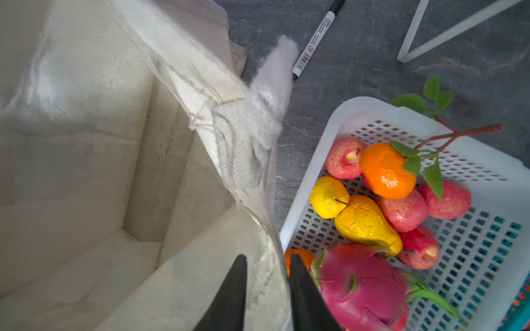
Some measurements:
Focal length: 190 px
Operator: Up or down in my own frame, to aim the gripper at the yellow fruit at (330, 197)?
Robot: In the gripper frame, pointing straight at the yellow fruit at (330, 197) requires the gripper to move down.
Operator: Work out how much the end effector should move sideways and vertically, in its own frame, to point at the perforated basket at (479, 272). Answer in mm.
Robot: It's 264mm to the right and 132mm down in the gripper's frame.
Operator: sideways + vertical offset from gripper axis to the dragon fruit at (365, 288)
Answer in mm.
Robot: The sideways and vertical offset from the gripper's axis to the dragon fruit at (365, 288) is 108mm to the right and 120mm down.
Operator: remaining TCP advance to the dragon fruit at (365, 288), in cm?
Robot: Estimated 5.8cm.
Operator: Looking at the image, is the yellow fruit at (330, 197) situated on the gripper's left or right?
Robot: That's right.
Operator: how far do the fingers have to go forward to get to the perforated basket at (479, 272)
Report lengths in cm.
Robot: 8.1cm ahead.
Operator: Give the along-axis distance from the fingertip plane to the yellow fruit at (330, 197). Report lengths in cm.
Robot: Approximately 14.3cm.
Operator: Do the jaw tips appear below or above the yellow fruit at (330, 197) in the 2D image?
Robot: In the 2D image, the jaw tips are below the yellow fruit at (330, 197).
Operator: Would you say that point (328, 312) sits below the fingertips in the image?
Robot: Yes.
